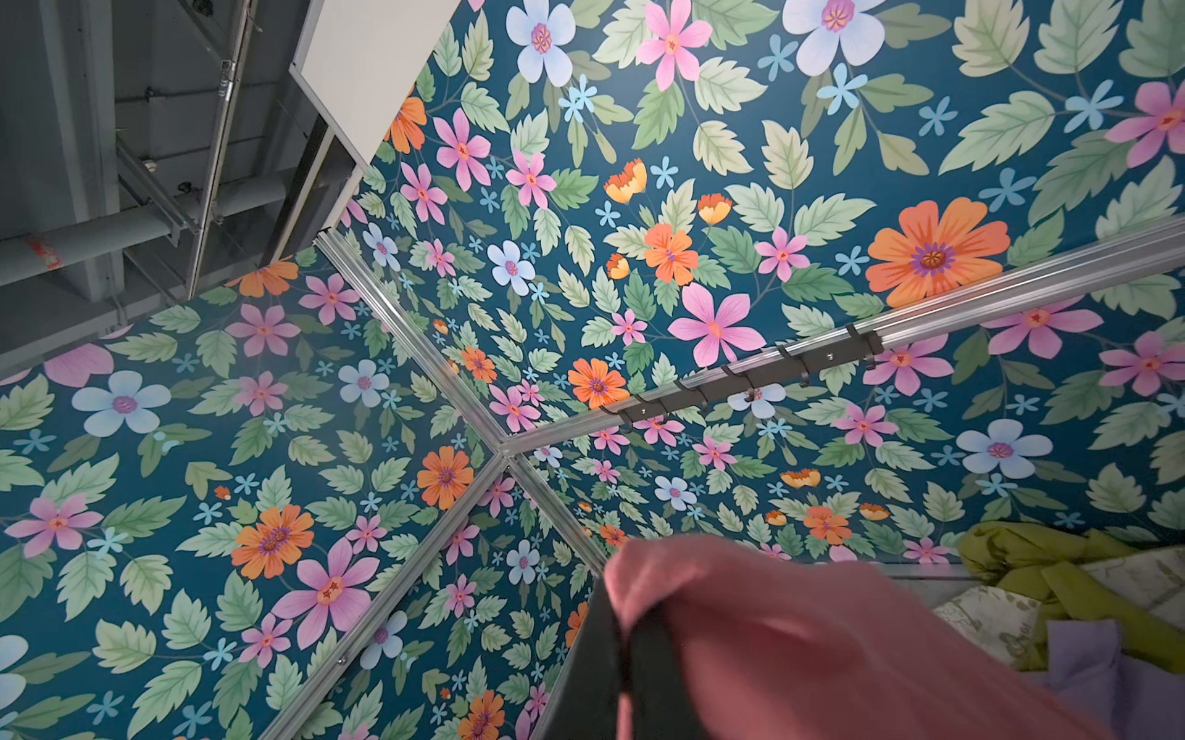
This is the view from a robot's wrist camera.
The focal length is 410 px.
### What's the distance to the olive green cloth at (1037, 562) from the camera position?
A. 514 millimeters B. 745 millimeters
A.

